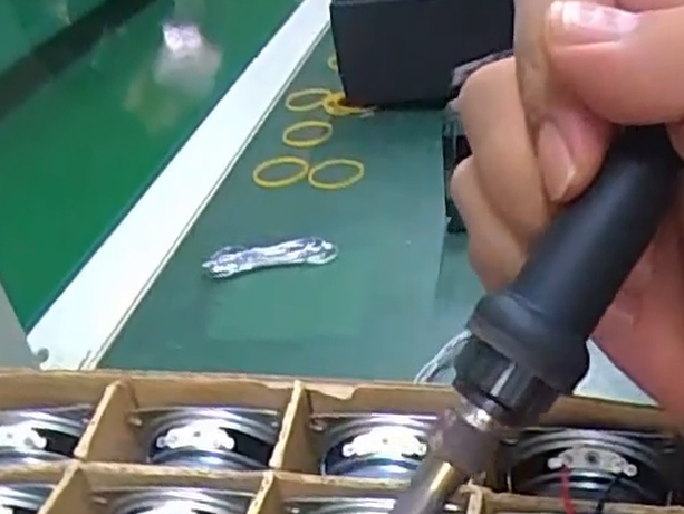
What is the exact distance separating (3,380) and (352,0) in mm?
310

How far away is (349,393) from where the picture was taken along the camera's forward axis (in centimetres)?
24.7

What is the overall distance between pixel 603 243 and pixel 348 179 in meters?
0.33

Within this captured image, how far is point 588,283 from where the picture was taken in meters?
0.15

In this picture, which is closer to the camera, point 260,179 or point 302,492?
point 302,492

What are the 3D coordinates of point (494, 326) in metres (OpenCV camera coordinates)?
(0.027, 0.012, 0.148)

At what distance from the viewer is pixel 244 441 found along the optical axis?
0.25m

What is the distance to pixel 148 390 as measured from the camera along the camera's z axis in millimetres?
265

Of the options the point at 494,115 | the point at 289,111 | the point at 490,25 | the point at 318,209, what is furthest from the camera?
the point at 289,111

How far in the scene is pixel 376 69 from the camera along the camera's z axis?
0.53 meters

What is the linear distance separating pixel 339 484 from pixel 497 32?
366mm

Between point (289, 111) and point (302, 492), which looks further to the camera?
point (289, 111)

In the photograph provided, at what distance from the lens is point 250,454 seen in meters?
0.25

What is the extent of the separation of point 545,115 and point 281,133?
385mm

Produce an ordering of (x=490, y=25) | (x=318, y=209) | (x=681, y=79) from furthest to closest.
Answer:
(x=490, y=25)
(x=318, y=209)
(x=681, y=79)

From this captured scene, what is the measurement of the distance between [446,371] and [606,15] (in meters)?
0.21

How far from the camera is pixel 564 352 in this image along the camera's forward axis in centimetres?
14.8

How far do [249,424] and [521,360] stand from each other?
4.81 inches

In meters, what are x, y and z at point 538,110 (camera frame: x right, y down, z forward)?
(0.037, -0.027, 0.154)

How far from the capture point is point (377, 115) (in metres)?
0.55

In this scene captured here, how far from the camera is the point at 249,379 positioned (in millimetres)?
255

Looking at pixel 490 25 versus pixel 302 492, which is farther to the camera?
pixel 490 25

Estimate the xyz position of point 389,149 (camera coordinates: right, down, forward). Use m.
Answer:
(0.030, -0.065, 0.510)
